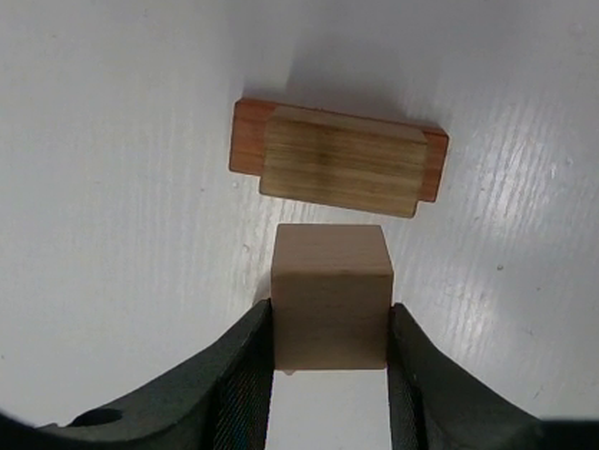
The 3D distance between the spot at (x=593, y=307) and the spot at (x=569, y=30) comes to 13 centimetres.
Measured from the camera, the spot at (x=300, y=26) is 23 centimetres away.
When the spot at (x=353, y=328) and the spot at (x=154, y=175) are compared by camera distance, the farther is the spot at (x=154, y=175).
The spot at (x=181, y=419) has a depth from the camera of 8 centimetres.
The distance between the lens and the spot at (x=569, y=30) is 22 centimetres.
The spot at (x=154, y=175) and the spot at (x=353, y=328) sit about 15 centimetres from each other.
The camera sees the spot at (x=593, y=307) at a depth of 26 centimetres.
The spot at (x=268, y=99) lies at roughly 24 centimetres from the camera.
